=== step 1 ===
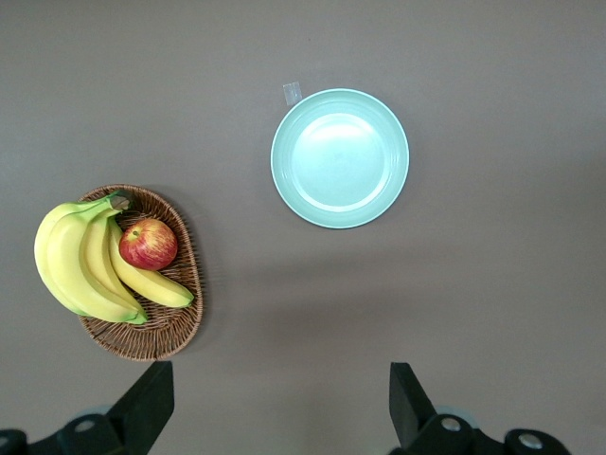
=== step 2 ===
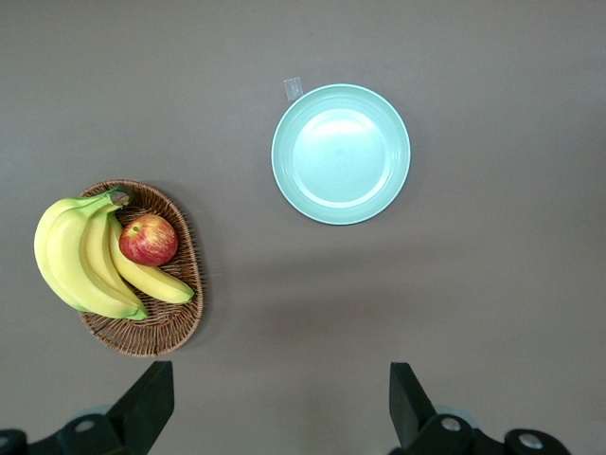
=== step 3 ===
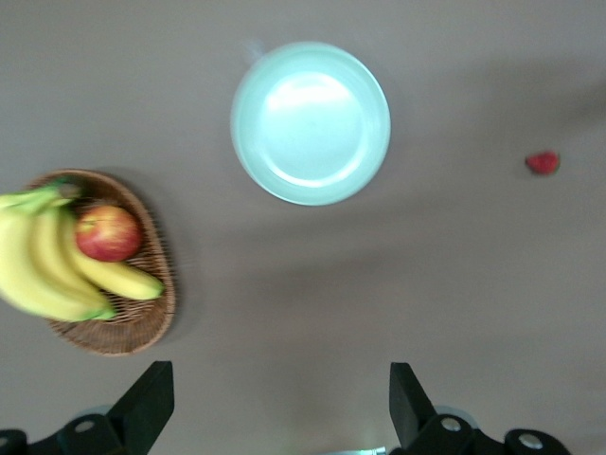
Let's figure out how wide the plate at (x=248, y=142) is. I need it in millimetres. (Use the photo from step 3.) 204 millimetres
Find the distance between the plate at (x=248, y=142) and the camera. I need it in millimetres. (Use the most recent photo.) Around 479 millimetres.
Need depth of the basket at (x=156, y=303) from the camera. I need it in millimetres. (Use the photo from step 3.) About 539 millimetres.
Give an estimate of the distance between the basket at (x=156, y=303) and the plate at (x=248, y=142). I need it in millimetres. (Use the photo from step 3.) About 272 millimetres, straight-line.
